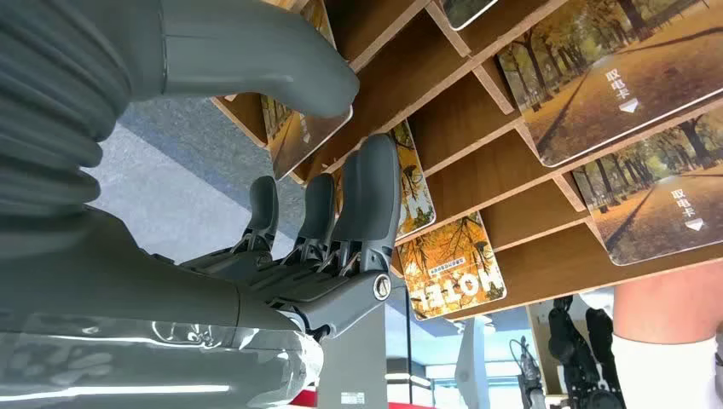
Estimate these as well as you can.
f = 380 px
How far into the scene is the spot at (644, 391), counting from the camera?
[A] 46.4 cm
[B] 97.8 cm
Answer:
[A]
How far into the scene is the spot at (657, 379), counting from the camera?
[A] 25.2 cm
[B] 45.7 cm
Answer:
[B]
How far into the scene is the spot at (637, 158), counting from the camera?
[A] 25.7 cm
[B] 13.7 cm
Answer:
[B]
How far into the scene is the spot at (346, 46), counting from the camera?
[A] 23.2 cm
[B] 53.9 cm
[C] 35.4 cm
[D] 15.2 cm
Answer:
[D]
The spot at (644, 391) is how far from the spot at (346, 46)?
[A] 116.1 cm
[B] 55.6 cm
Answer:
[B]
